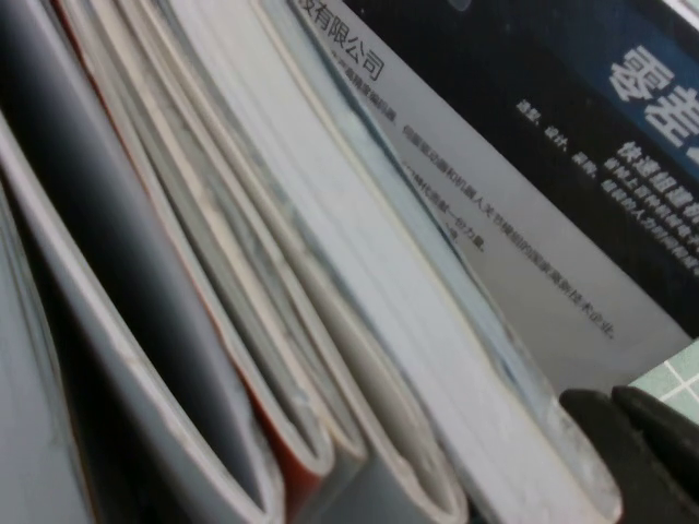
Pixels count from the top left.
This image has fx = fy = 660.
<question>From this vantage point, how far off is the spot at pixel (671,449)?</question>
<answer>It's roughly 93 mm from the lens.</answer>
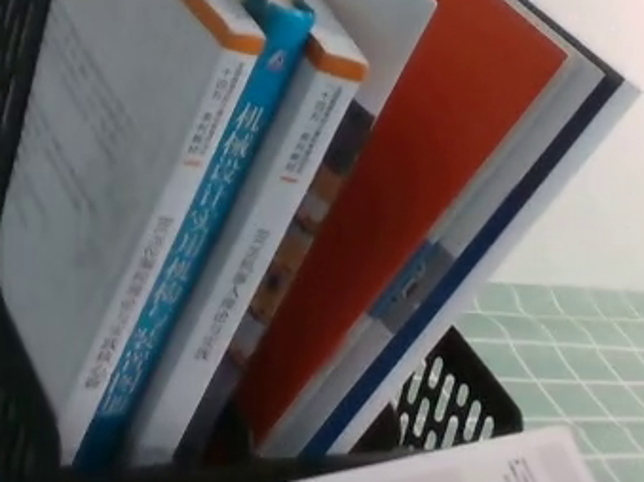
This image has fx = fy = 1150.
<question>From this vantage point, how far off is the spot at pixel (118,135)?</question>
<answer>It's roughly 419 mm from the lens.</answer>
